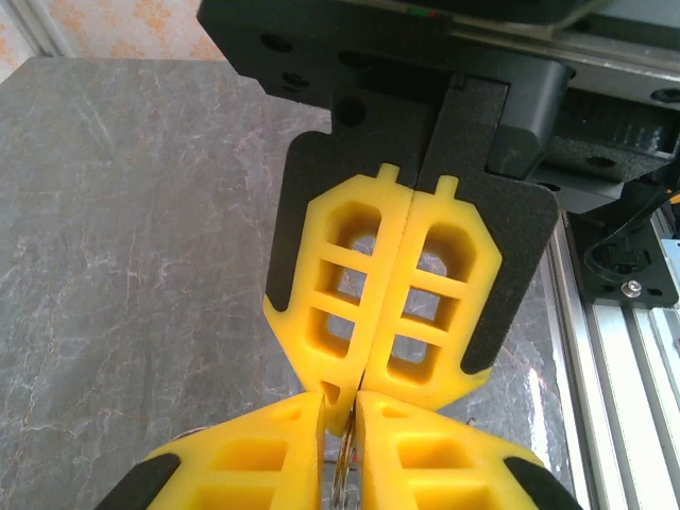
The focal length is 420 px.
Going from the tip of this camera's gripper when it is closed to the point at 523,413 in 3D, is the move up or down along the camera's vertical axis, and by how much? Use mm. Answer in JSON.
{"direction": "down", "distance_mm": 75}

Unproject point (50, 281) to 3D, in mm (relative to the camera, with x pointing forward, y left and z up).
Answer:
(381, 261, -23)

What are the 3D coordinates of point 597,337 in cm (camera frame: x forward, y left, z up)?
(31.8, -20.2, -6.3)

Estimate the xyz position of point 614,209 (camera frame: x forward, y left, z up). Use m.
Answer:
(0.342, -0.231, 0.038)

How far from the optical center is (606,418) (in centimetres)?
28.5

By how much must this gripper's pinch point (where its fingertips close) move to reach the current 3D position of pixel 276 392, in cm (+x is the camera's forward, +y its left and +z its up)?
(21.4, 4.4, -6.6)

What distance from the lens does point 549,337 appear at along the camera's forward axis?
320mm

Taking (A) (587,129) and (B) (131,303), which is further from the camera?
(B) (131,303)

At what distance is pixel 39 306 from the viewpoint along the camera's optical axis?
36.5cm

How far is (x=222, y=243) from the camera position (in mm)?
394

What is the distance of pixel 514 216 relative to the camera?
0.248ft

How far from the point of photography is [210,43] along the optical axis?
0.64 m

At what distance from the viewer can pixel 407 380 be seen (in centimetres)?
9.1

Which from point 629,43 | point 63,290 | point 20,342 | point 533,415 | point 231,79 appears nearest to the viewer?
point 629,43

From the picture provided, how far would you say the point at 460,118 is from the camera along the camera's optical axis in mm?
73

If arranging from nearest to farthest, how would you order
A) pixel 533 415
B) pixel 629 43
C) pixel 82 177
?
pixel 629 43, pixel 533 415, pixel 82 177

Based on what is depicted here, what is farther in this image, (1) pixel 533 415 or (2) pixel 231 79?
(2) pixel 231 79

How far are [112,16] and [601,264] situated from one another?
2.414ft

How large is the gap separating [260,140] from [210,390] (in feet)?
0.94

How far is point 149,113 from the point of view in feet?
1.73

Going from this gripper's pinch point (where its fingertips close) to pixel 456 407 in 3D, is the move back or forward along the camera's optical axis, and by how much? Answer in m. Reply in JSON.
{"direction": "forward", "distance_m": 0.200}

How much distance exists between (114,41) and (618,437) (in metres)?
0.82

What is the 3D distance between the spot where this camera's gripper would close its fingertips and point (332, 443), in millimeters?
208

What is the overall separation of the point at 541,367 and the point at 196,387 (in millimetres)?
258

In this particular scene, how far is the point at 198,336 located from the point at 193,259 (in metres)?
0.08

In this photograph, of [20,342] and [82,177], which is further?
[82,177]

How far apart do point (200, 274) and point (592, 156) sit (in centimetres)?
33.2
